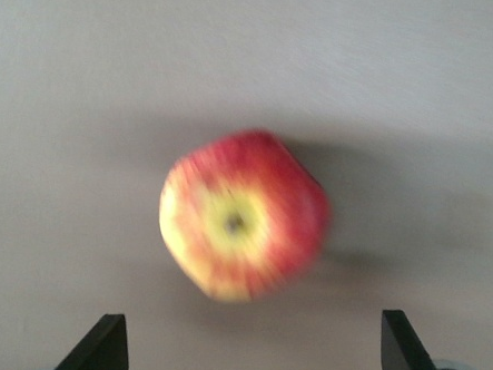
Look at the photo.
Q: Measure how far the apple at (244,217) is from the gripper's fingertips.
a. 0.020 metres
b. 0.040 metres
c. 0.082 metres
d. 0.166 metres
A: b
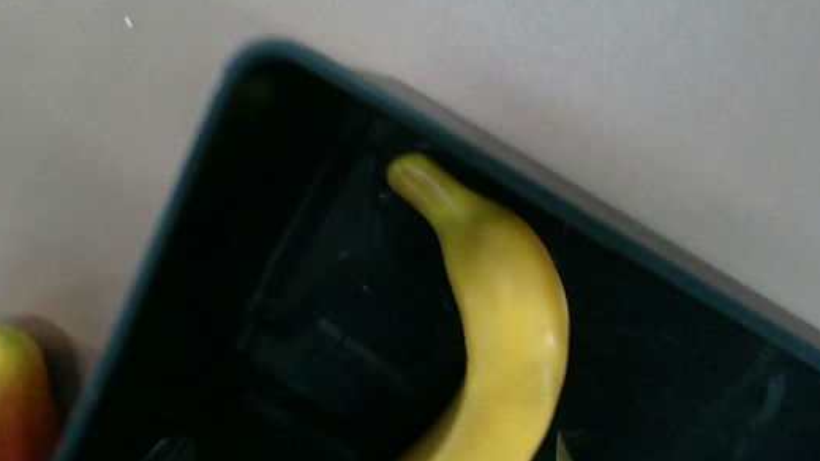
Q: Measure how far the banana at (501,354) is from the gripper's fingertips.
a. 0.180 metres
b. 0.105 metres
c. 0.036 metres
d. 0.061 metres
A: d
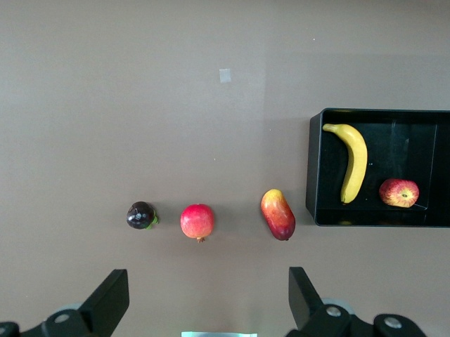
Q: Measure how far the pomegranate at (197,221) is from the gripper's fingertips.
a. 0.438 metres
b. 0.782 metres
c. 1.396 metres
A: a
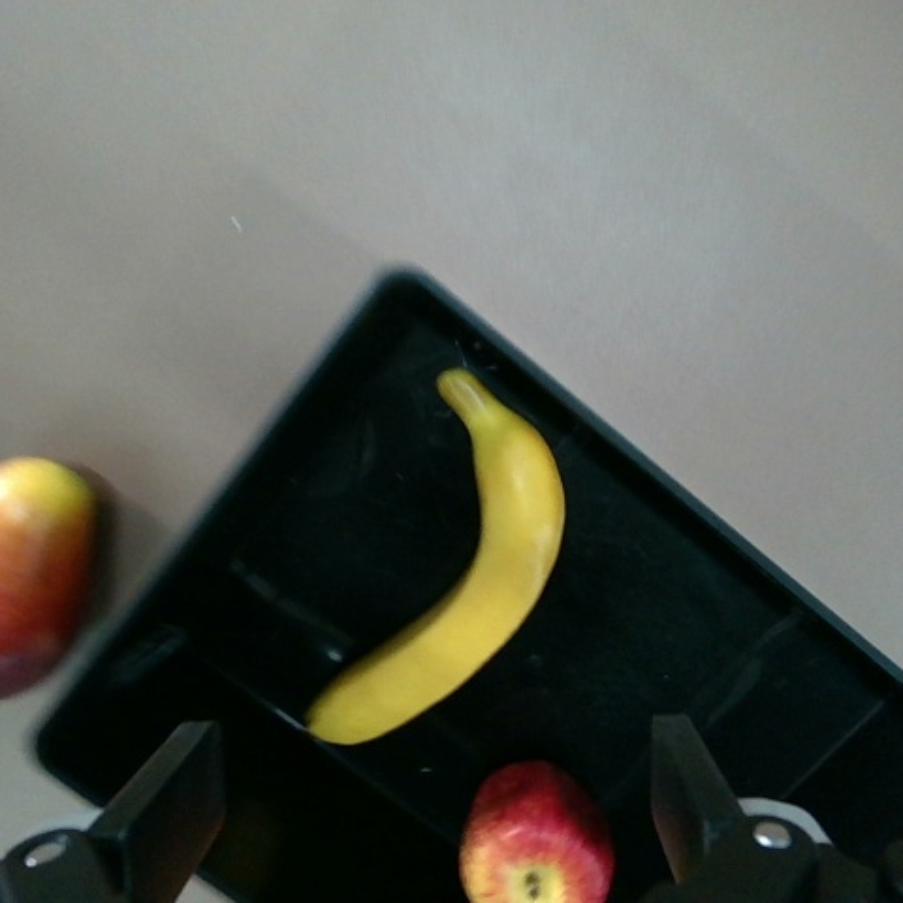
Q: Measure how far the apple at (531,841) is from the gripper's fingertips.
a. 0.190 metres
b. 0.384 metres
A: a
